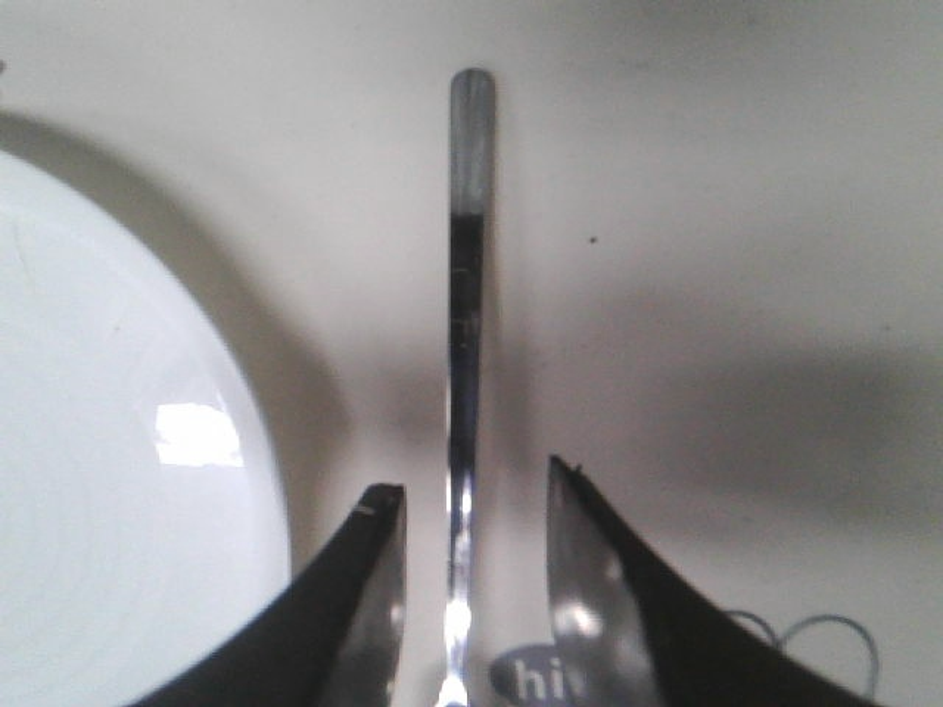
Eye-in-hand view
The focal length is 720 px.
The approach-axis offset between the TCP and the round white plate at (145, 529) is 1.9 in.
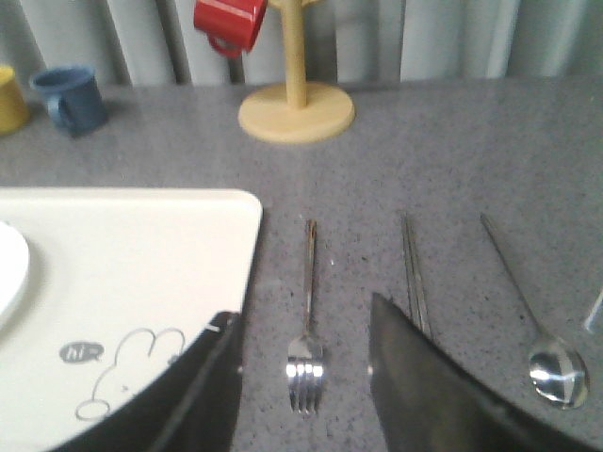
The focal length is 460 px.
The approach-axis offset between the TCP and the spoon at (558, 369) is 6.1 in.
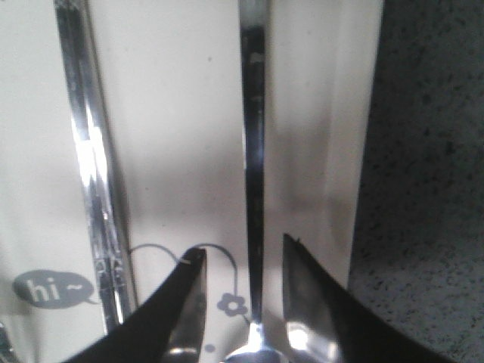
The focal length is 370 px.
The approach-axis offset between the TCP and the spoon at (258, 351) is 0.7 in.
